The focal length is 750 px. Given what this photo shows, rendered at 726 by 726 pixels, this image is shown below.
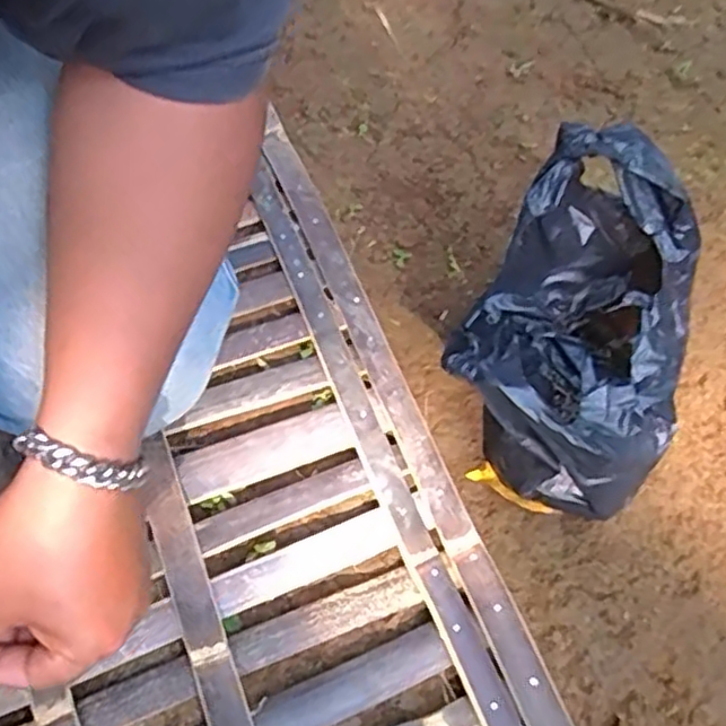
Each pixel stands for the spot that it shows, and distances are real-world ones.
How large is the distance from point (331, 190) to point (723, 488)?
0.407 m

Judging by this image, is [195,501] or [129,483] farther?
[195,501]

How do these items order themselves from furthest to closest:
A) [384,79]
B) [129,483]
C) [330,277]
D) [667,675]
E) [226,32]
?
[384,79] > [330,277] > [667,675] > [129,483] > [226,32]

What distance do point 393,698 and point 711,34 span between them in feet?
2.372

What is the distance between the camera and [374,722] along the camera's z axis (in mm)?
476

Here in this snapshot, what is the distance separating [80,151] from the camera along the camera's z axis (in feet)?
1.057

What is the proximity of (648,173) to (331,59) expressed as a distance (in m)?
0.425

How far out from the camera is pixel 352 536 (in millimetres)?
519

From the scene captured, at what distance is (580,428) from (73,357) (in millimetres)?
281

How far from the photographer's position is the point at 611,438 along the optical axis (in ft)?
1.461

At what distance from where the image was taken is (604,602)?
51.7cm

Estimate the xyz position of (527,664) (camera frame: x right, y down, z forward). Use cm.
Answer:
(10.5, 19.2, 47.8)

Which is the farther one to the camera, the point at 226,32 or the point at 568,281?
the point at 568,281

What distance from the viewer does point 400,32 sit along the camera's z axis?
2.574 ft

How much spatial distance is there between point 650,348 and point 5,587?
0.380 m

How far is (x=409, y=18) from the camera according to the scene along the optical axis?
79.5cm

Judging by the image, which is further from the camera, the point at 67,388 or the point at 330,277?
the point at 330,277

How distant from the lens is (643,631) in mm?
509

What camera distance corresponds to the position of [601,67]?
0.757m

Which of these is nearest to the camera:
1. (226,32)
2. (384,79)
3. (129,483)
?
(226,32)

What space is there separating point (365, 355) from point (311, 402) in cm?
5.5

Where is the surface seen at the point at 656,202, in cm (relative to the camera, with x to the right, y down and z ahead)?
(18.2, -10.0, 46.5)

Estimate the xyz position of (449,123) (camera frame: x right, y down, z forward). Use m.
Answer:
(0.084, -0.231, 0.724)
